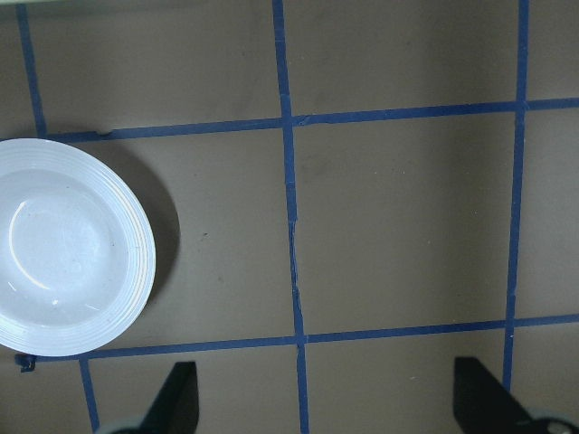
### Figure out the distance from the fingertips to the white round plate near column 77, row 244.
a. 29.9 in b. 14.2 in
b

